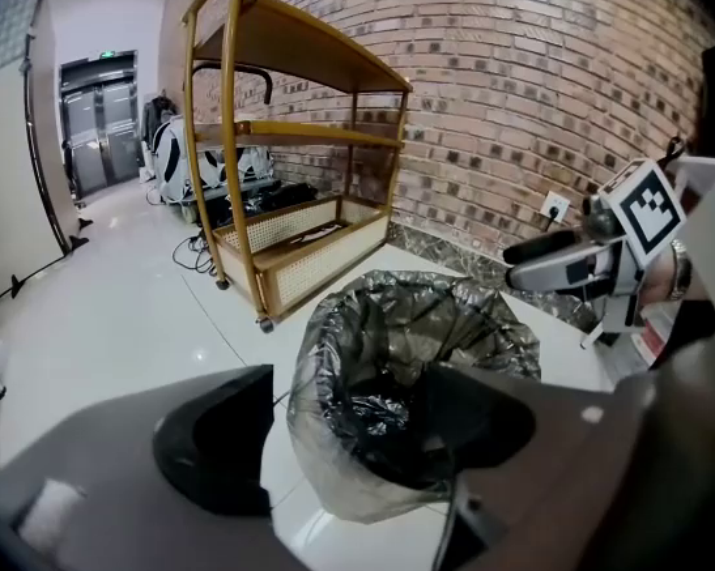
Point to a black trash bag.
(407, 333)
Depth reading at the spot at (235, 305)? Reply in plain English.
Maybe 52.9 centimetres.
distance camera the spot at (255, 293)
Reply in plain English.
The depth is 41.0 centimetres.
